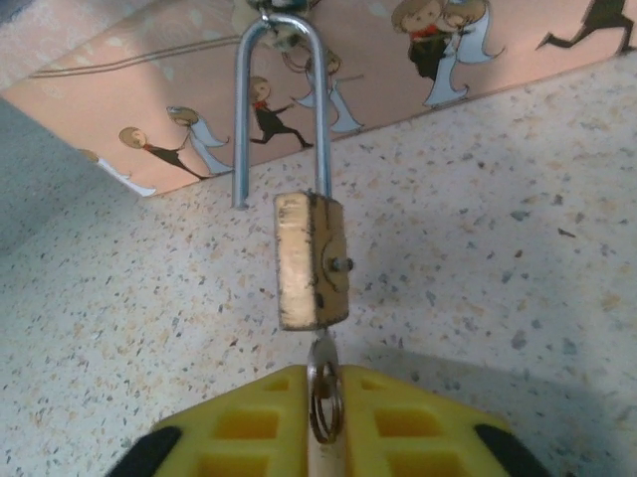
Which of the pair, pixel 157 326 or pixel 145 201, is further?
pixel 145 201

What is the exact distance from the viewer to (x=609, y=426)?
7.5 centimetres

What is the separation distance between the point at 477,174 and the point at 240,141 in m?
0.07

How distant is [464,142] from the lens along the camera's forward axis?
12.4 centimetres

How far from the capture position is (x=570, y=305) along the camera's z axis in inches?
3.48

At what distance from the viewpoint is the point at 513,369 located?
88mm

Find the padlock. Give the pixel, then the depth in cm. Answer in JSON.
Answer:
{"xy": [311, 262], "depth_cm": 7.7}

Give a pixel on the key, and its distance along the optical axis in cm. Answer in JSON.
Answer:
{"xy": [320, 363], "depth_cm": 8.7}

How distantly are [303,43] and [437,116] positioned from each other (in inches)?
2.08

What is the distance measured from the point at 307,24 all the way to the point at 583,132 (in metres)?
0.08

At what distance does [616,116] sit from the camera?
0.346 feet

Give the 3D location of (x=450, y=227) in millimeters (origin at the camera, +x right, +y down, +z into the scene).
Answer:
(38, -4, 112)

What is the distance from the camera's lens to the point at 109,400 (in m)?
0.14

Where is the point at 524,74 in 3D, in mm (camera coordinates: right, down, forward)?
(65, -54, 122)

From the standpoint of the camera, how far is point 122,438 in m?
0.13

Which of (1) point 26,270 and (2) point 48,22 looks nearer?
(2) point 48,22

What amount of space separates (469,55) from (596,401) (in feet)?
0.32

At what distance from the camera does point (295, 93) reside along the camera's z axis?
0.13m

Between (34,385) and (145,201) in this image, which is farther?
(145,201)
